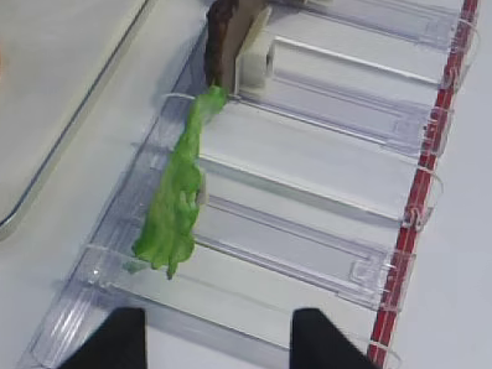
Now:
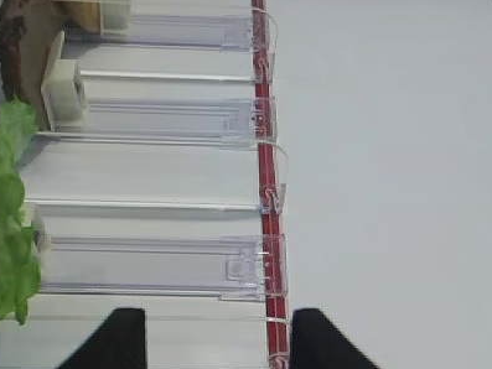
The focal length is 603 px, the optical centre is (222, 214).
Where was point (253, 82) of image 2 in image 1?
[438, 86]
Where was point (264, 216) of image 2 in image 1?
[403, 229]
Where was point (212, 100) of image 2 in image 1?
[390, 97]
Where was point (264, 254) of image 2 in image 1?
[390, 267]
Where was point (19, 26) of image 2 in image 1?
[233, 5]
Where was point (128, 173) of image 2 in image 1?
[290, 151]
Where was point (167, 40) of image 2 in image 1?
[367, 21]
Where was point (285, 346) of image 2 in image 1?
[380, 358]
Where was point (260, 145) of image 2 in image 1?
[423, 156]
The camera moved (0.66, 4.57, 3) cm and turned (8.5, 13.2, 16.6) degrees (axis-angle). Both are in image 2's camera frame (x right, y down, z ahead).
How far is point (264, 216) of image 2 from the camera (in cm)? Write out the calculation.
Same point in image 1: (403, 229)
Lens distortion: small
Corrected for the turn = (403, 229) rotated by (-8.5, -13.2, -16.6) degrees = (271, 285)
Parallax in y = 285 − 216 = 69 px
Pixels from centre = 285 − 214 = 71 px
Depth = (focal length × move down − pixels from centre × move ahead) ÷ parallax = (603 × 4.57 − 71 × 3) ÷ 69 = (2755.71 − 213) ÷ 69 = 2542.71 ÷ 69 = 36.9 cm
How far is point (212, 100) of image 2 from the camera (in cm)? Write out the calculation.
Same point in image 1: (390, 97)
Lens distortion: small
Corrected for the turn = (390, 97) rotated by (-8.5, -13.2, -16.6) degrees = (221, 168)
Parallax in y = 168 − 100 = 68 px
Pixels from centre = 168 − 214 = -46 px
Depth = (focal length × move down − pixels from centre × move ahead) ÷ parallax = (603 × 4.57 − (-46) × 3) ÷ 68 = (2755.71 − (-138)) ÷ 68 = 2893.71 ÷ 68 = 42.6 cm
